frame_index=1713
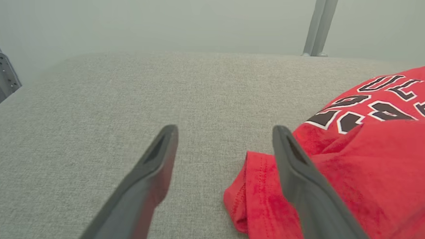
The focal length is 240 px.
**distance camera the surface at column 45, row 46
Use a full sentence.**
The estimated depth of the surface at column 45, row 46 from the camera is 68.8cm.

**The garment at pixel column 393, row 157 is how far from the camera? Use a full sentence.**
Measured from the camera, the garment at pixel column 393, row 157 is 14.6cm away.

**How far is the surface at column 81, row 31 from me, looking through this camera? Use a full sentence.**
From the lens, the surface at column 81, row 31 is about 66.5cm away.

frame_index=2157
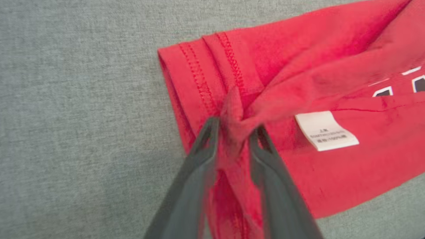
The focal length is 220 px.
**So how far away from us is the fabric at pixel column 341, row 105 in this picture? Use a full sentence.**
The distance between the lens and the fabric at pixel column 341, row 105 is 15.1cm.

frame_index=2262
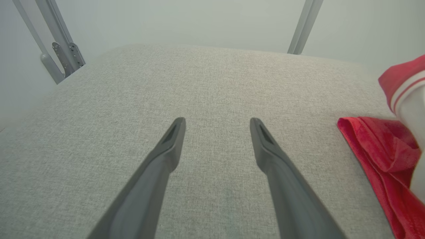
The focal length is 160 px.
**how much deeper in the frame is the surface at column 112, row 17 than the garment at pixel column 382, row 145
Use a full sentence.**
The surface at column 112, row 17 is farther from the camera than the garment at pixel column 382, row 145 by 42.2cm.

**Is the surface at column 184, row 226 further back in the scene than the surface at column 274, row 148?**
yes

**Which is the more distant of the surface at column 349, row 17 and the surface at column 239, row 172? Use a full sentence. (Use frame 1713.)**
Comparing the surface at column 349, row 17 with the surface at column 239, row 172, the object at greater depth is the surface at column 349, row 17.

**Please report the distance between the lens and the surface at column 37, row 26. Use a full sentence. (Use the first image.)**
The surface at column 37, row 26 has a depth from the camera of 65.2cm.

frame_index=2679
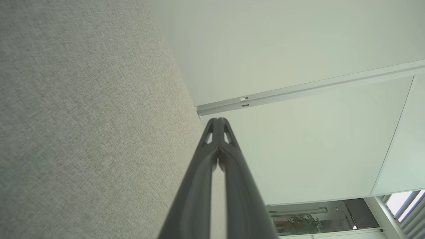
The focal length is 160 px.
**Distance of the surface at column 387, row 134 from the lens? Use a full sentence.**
In this image, the depth of the surface at column 387, row 134 is roughly 69.8cm.

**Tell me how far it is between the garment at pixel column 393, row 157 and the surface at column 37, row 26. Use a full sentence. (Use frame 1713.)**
Going straight from the garment at pixel column 393, row 157 to the surface at column 37, row 26 covers 82.7cm.

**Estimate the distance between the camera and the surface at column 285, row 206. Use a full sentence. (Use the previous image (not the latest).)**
The distance between the lens and the surface at column 285, row 206 is 6.3cm.

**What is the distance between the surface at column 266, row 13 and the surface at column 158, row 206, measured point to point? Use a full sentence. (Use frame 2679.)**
From the surface at column 266, row 13 to the surface at column 158, row 206 it is 57.8cm.

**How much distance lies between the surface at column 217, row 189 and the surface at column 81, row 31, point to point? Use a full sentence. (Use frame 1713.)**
From the surface at column 217, row 189 to the surface at column 81, row 31 it is 66.7cm.

